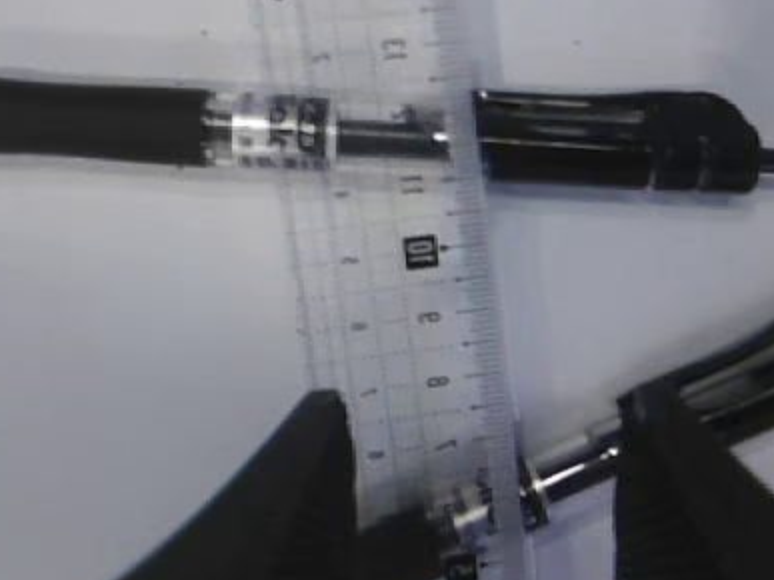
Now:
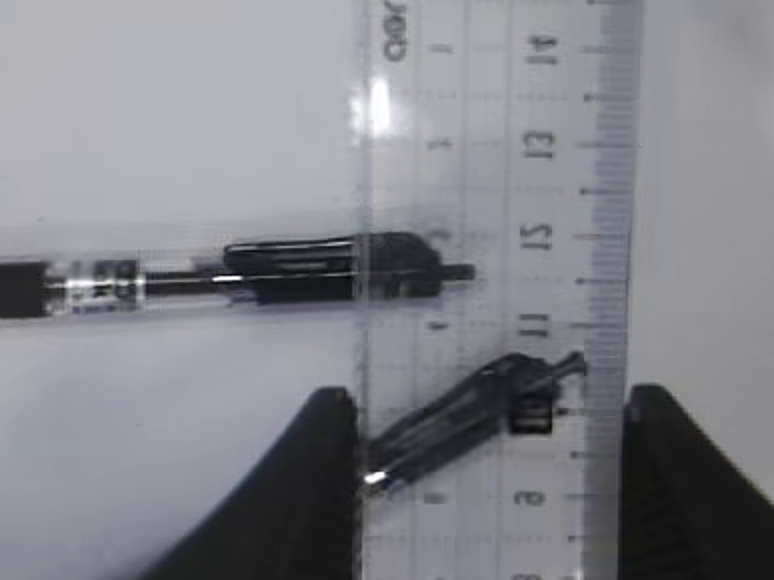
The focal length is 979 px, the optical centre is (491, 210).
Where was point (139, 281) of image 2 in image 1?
[329, 129]
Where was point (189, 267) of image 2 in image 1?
[398, 116]
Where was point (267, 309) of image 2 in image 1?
[498, 189]
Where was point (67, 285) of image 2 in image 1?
[232, 124]
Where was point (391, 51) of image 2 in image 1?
moved
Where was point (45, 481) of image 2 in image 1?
[191, 388]
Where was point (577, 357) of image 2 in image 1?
moved
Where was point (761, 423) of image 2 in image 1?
out of view
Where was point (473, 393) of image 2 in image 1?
moved
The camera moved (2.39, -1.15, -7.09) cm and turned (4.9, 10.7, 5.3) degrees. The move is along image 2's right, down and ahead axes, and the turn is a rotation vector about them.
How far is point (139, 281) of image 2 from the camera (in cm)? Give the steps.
Same point in image 1: (329, 129)
Lens distortion: small
With the camera's turn undone = (329, 129) rotated by (-4.9, -10.7, -5.3) degrees = (130, 236)
Disparity in y = 236 - 281 = -45 px
Pixels from centre = 236 - 210 = 26 px
Depth = (focal length × move down - pixels from centre × move ahead) / disparity = (979 × (-1.15) - 26 × (-7.09)) / (-45) = (-1125.85 - (-184.34)) / (-45) = -941.51 / (-45) = 20.9 cm
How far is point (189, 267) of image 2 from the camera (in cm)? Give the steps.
Same point in image 1: (398, 116)
Lens distortion: small
With the camera's turn undone = (398, 116) rotated by (-4.9, -10.7, -5.3) degrees = (204, 216)
Disparity in y = 216 - 267 = -51 px
Pixels from centre = 216 - 210 = 6 px
Depth = (focal length × move down - pixels from centre × move ahead) / disparity = (979 × (-1.15) - 6 × (-7.09)) / (-51) = (-1125.85 - (-42.54)) / (-51) = -1083.31 / (-51) = 21.2 cm
